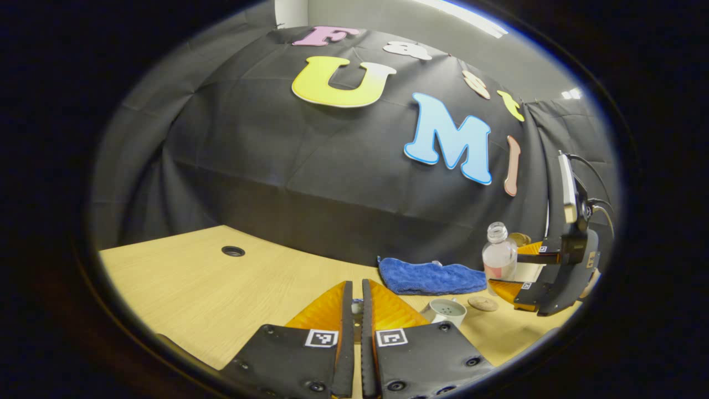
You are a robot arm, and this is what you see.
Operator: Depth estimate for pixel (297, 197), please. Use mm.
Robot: about 468 mm
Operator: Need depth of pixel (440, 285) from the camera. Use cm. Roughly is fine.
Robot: about 37 cm
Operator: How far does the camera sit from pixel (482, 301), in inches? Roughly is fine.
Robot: about 11 in
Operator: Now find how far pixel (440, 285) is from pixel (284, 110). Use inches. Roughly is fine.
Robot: about 28 in
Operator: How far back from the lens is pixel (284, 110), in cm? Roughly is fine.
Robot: about 43 cm
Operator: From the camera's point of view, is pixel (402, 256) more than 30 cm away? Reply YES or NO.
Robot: YES
